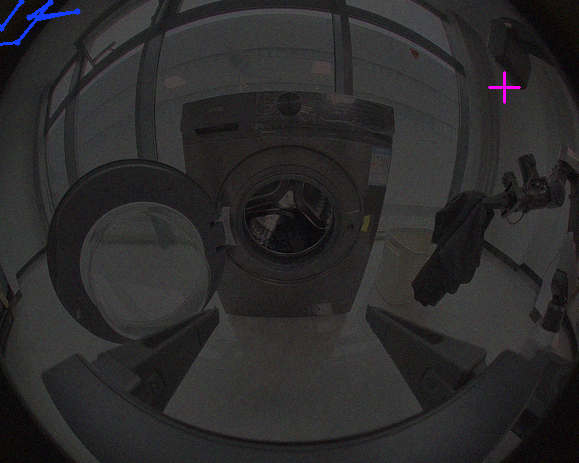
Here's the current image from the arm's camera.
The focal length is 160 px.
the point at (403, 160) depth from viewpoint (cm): 112.7
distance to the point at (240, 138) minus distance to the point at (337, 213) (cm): -10.1
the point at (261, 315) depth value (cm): 65.4
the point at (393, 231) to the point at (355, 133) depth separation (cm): 41.2
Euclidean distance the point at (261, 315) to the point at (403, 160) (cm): 160.4
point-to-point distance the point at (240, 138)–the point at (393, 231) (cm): 83.5
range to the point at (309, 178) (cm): 40.3
